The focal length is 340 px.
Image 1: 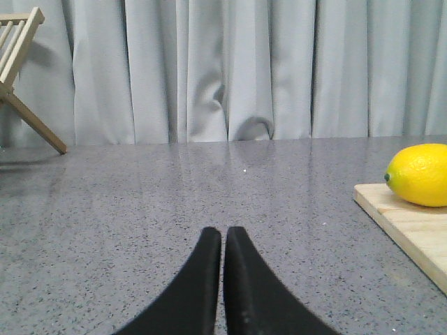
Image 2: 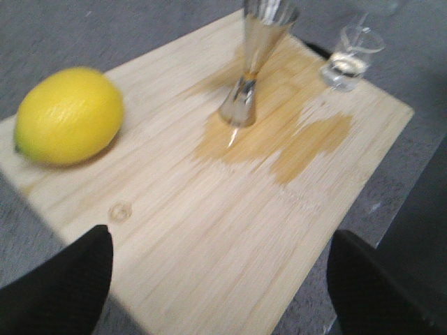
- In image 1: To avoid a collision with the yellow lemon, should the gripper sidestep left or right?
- Left
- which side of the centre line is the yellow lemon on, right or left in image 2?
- Left
